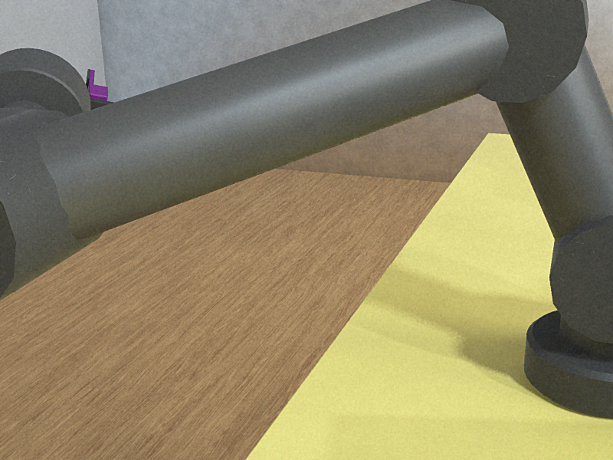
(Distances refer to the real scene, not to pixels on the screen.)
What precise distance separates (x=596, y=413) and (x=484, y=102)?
3372 mm

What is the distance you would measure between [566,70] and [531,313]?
27.9cm

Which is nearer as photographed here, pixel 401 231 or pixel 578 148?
pixel 578 148

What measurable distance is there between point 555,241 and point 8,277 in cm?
37.1

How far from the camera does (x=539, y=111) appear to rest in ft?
1.745

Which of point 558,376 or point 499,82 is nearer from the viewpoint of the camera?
point 499,82

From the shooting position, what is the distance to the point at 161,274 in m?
2.977

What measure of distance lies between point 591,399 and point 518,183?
1.829 feet

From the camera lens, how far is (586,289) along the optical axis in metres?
0.547

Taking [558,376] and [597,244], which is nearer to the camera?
[597,244]

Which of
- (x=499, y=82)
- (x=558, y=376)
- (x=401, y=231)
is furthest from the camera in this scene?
(x=401, y=231)

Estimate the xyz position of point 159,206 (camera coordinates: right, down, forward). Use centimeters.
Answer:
(-8.3, -1.3, 46.3)

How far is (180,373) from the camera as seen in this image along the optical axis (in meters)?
2.310

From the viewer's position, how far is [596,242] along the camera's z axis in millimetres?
534

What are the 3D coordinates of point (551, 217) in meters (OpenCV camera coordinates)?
(0.169, -0.009, 0.565)

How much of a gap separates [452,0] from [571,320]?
0.228 m

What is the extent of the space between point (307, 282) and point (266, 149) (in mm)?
2433

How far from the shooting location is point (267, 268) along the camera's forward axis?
9.889ft

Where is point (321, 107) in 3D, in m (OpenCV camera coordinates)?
(0.009, -0.070, 0.473)

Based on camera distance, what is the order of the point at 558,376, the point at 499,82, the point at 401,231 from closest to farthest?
the point at 499,82, the point at 558,376, the point at 401,231

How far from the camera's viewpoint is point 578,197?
0.542 metres

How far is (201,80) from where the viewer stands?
46.7cm

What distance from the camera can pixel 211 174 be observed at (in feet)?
1.513
